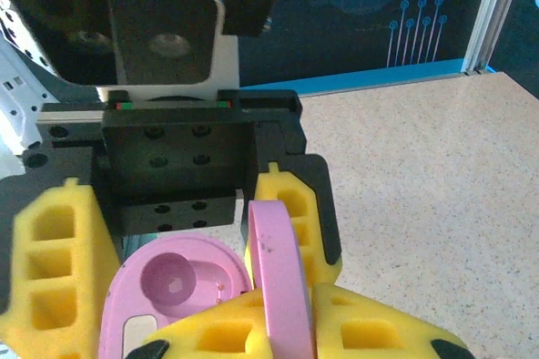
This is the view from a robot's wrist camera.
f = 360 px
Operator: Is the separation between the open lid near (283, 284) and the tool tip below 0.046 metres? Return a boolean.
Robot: True
